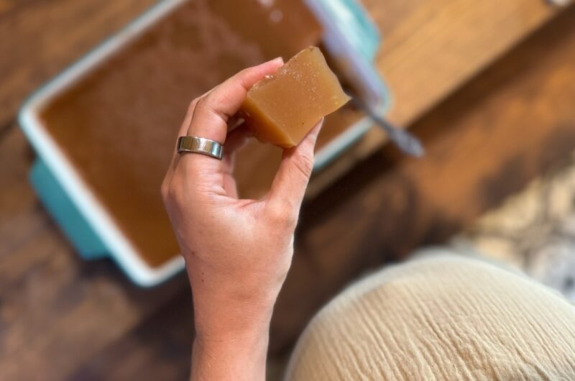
Input: What would a ruler say the silver ring is, lengthwise?
A: 0.8 inches B: 0.4 inches C: 0.2 inches
Output: A
Input: If I'm looking through this camera, how far away is the amber jello cube?
A: 7.3 inches B: 13.4 inches C: 24.7 inches
Output: B
Input: camera to the silver ring distance pls
A: 13.6 inches B: 25.7 inches
Output: A
